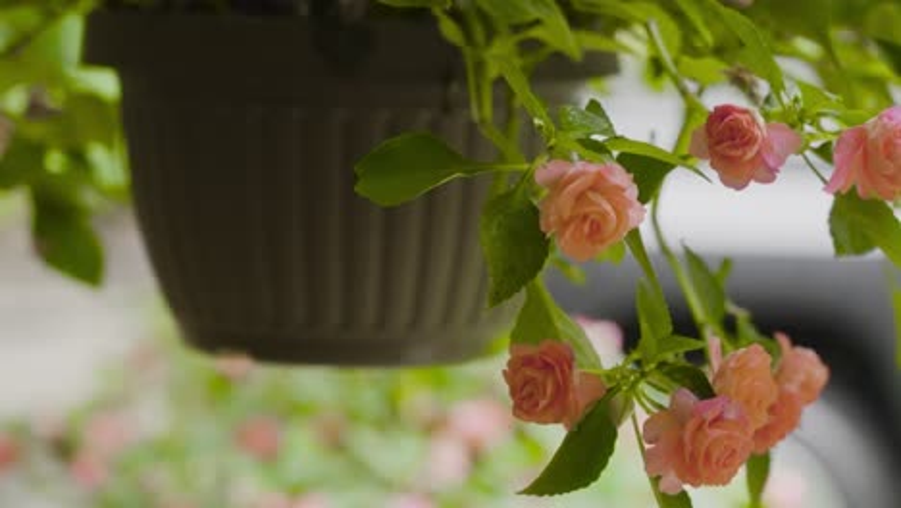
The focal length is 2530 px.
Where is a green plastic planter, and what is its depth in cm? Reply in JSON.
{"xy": [293, 187], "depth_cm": 118.4}
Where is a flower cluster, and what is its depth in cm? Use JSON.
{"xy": [732, 416], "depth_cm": 91.5}
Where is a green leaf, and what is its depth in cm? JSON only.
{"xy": [412, 168], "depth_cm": 93.4}
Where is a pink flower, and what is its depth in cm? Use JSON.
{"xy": [697, 441], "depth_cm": 90.8}
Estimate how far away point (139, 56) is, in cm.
118.1
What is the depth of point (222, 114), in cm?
117.6
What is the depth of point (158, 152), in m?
1.222
